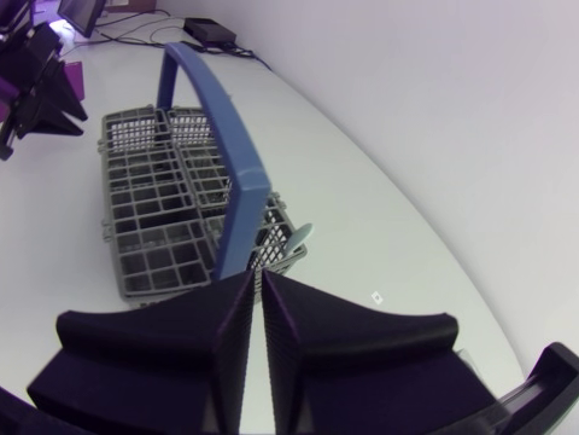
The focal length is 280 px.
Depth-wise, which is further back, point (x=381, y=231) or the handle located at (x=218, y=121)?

point (x=381, y=231)

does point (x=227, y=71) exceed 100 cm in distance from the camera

no

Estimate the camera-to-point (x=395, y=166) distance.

58.8 cm

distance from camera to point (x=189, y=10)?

102.7 cm

